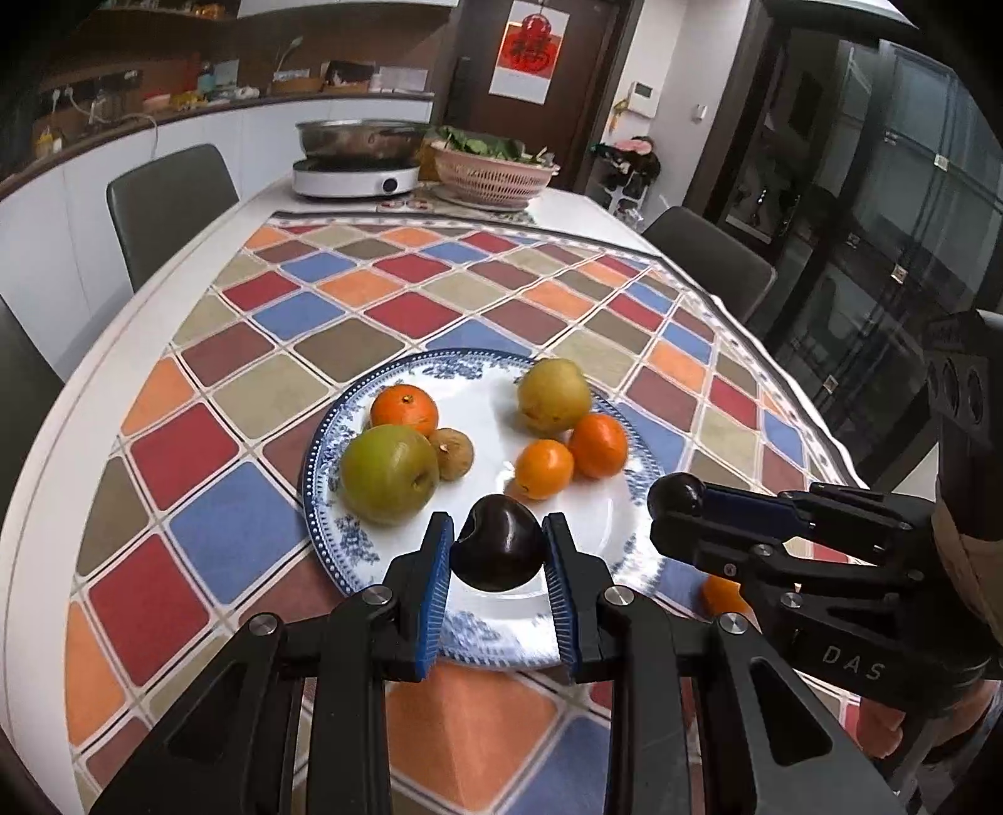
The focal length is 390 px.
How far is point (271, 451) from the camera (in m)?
0.20
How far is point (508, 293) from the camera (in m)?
0.39
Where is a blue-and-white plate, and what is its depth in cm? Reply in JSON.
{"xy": [506, 629], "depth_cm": 15.6}
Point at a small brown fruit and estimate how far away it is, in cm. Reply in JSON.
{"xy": [454, 451], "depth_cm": 20.2}
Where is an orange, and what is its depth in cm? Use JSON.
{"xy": [600, 448], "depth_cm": 21.9}
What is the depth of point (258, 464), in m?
0.19
